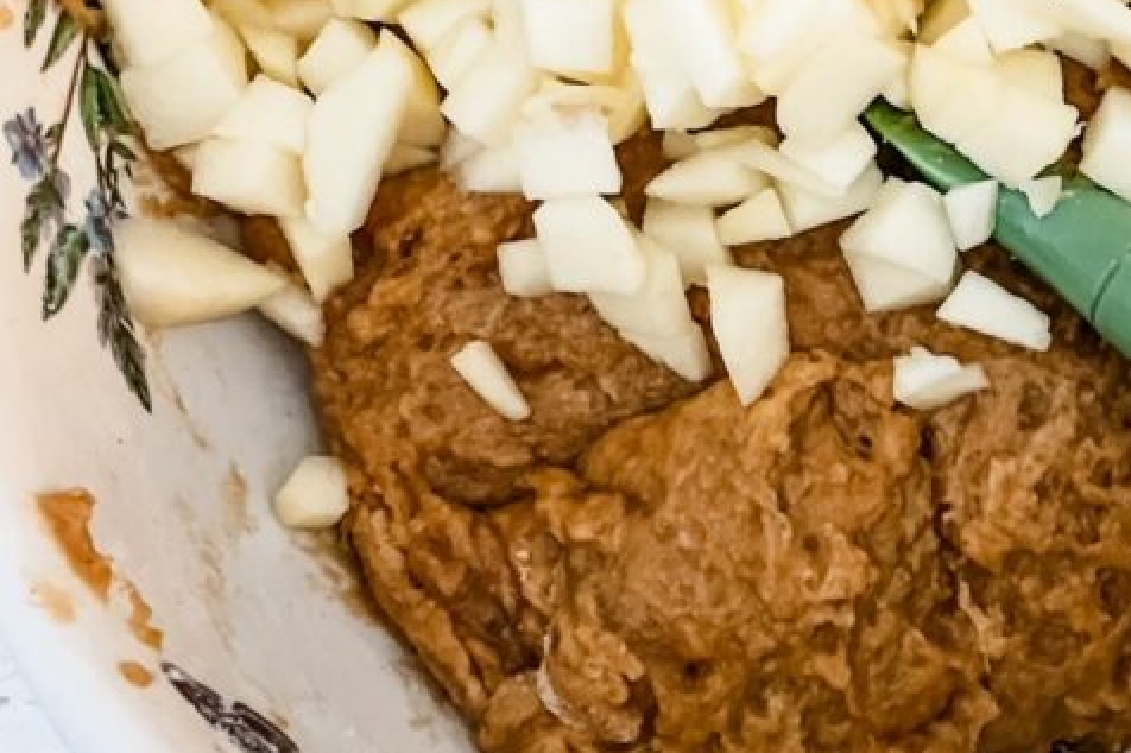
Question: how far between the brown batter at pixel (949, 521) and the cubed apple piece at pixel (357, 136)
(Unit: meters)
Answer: My estimate is 0.095 meters.

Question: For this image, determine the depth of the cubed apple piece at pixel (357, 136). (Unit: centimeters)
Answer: That's 37.3 centimeters.

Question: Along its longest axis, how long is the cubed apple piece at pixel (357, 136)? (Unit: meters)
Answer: It comes to about 0.028 meters.

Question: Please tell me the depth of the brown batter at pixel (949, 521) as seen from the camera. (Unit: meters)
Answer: It's roughly 0.368 meters from the lens.

